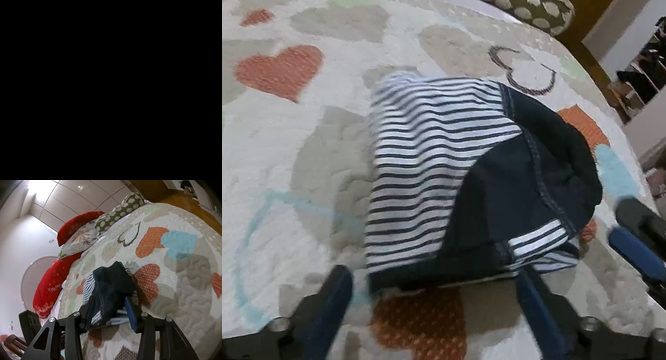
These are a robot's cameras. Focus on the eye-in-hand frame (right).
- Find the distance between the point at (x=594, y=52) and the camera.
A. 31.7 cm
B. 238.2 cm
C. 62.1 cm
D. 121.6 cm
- B
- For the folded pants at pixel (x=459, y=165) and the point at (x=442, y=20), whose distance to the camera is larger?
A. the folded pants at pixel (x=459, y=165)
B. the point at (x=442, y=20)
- B
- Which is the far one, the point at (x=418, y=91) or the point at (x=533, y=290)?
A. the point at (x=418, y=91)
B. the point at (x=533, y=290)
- A
